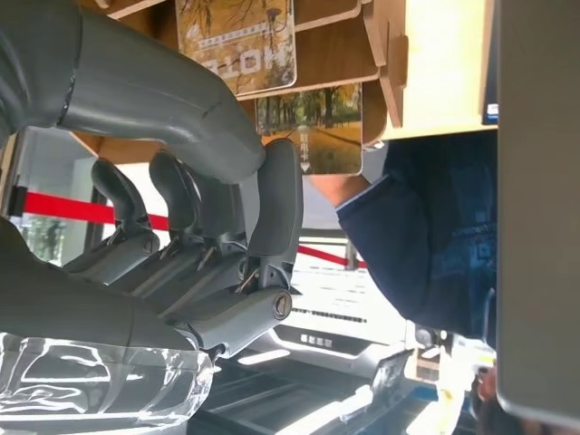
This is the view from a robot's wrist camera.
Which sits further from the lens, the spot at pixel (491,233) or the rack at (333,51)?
The spot at pixel (491,233).

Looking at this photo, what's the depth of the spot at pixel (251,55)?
0.133 m.

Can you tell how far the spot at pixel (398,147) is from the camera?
0.618 m.

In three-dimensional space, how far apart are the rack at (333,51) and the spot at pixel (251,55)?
0.032 m.

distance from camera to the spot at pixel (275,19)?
0.127 m.

